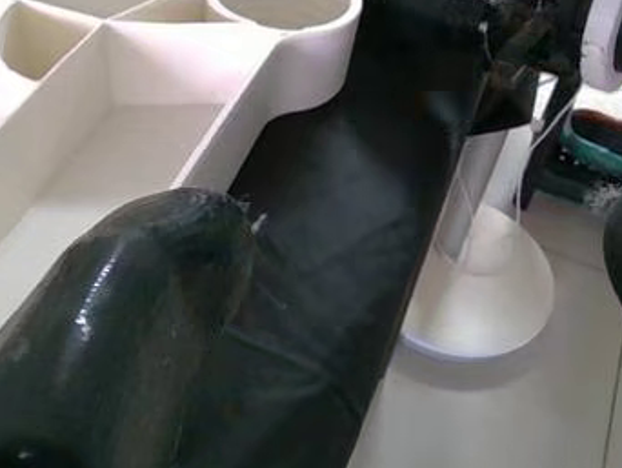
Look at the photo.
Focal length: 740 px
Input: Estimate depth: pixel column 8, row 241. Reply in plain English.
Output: The camera is 7.6 in from pixel column 8, row 241.
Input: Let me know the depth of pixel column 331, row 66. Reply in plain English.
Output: I'd say 9.8 in.
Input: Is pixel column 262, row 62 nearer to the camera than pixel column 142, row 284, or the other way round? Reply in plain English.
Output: It's pixel column 142, row 284.
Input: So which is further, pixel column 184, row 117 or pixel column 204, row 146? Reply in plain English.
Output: Pixel column 184, row 117.
